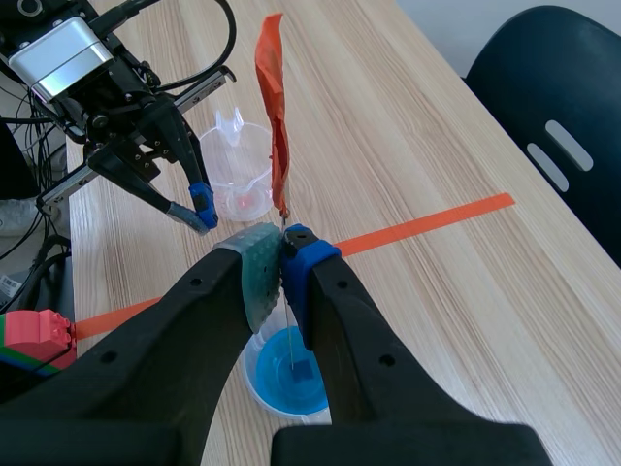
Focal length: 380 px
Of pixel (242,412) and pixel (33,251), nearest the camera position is pixel (242,412).
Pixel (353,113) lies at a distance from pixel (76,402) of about 564 mm.
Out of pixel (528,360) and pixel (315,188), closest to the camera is pixel (528,360).
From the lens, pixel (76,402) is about 55 mm away.
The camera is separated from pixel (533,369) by 384 mm.
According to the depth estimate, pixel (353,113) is 573 mm from the camera.
